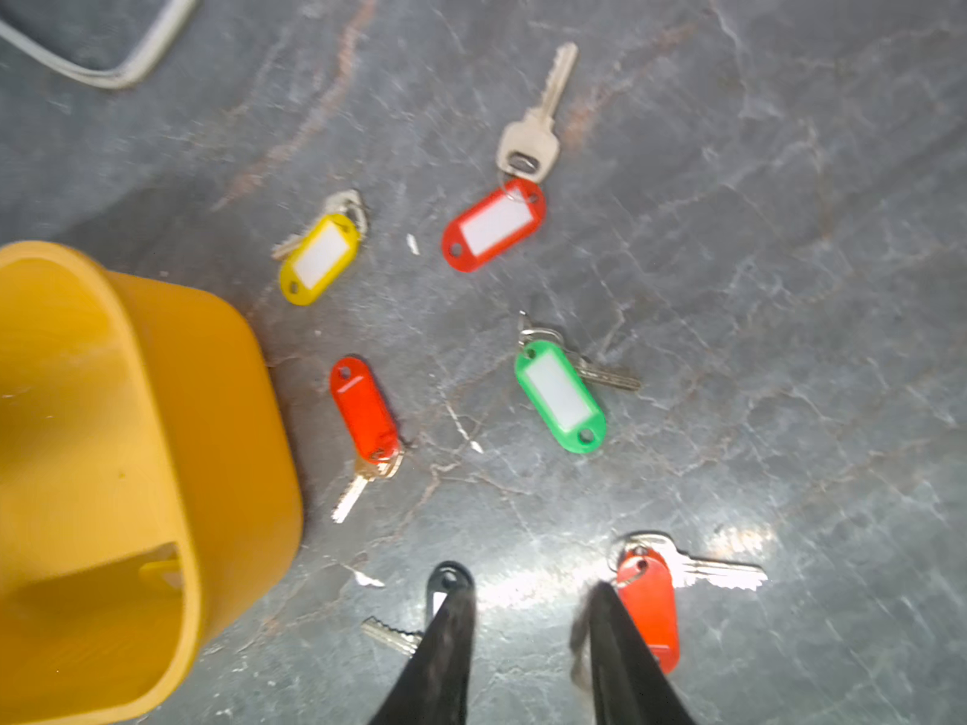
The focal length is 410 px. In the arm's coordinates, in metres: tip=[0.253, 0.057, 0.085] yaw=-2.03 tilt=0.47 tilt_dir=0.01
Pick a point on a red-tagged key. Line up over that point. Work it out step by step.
Red-tagged key: pixel (504, 217)
Where the gripper would land: (577, 478)
Offset right in the picture ≈ -0.030 m
Offset up in the picture ≈ 0.102 m
Picture right, in the arm's axes = (cos(yaw), sin(yaw)) = (cos(-2.03), sin(-2.03)) = (-0.443, -0.896)
Picture up, in the arm's axes = (-sin(yaw), cos(yaw)) = (0.896, -0.443)
Move = offset right * picture right + offset up * picture up = -0.030 * (-0.443, -0.896) + 0.102 * (0.896, -0.443) = (0.105, -0.018) m
Target = tip + move = (0.253, 0.057) + (0.105, -0.018) = (0.358, 0.039) m
Length of the move = sqrt(0.105^2 + (-0.018)^2) = 0.107 m
Lined up already (within 0.02 m)? 0.107 >= 0.02, so no
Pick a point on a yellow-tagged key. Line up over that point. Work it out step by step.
Yellow-tagged key: pixel (315, 263)
Where the gripper would land: (577, 478)
Offset right in the picture ≈ -0.123 m
Offset up in the picture ≈ 0.088 m
Picture right, in the arm's axes = (cos(yaw), sin(yaw)) = (cos(-2.03), sin(-2.03)) = (-0.443, -0.896)
Picture up, in the arm's axes = (-sin(yaw), cos(yaw)) = (0.896, -0.443)
Move = offset right * picture right + offset up * picture up = -0.123 * (-0.443, -0.896) + 0.088 * (0.896, -0.443) = (0.133, 0.071) m
Target = tip + move = (0.253, 0.057) + (0.133, 0.071) = (0.386, 0.128) m
Length of the move = sqrt(0.133^2 + 0.071^2) = 0.151 m
Lined up already (within 0.02 m)? 0.151 >= 0.02, so no
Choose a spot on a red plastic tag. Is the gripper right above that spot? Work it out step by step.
Red plastic tag: pixel (642, 575)
Where the gripper would land: (577, 478)
Offset right in the picture ≈ 0.027 m
Offset up in the picture ≈ -0.035 m
Picture right, in the arm's axes = (cos(yaw), sin(yaw)) = (cos(-2.03), sin(-2.03)) = (-0.443, -0.896)
Picture up, in the arm's axes = (-sin(yaw), cos(yaw)) = (0.896, -0.443)
Move = offset right * picture right + offset up * picture up = 0.027 * (-0.443, -0.896) + (-0.035) * (0.896, -0.443) = (-0.043, -0.009) m
Target = tip + move = (0.253, 0.057) + (-0.043, -0.009) = (0.210, 0.048) m
Length of the move = sqrt((-0.043)^2 + (-0.009)^2) = 0.044 m
Lined up (within 0.02 m)? 0.044 >= 0.02, so no
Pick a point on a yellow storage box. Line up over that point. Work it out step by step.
Yellow storage box: pixel (134, 502)
Where the gripper would land: (577, 478)
Offset right in the picture ≈ -0.240 m
Offset up in the picture ≈ -0.029 m
Picture right, in the arm's axes = (cos(yaw), sin(yaw)) = (cos(-2.03), sin(-2.03)) = (-0.443, -0.896)
Picture up, in the arm's axes = (-sin(yaw), cos(yaw)) = (0.896, -0.443)
Move = offset right * picture right + offset up * picture up = -0.240 * (-0.443, -0.896) + (-0.029) * (0.896, -0.443) = (0.080, 0.228) m
Target = tip + move = (0.253, 0.057) + (0.080, 0.228) = (0.333, 0.285) m
Length of the move = sqrt(0.080^2 + 0.228^2) = 0.242 m
Lined up already (within 0.02 m)? 0.242 >= 0.02, so no
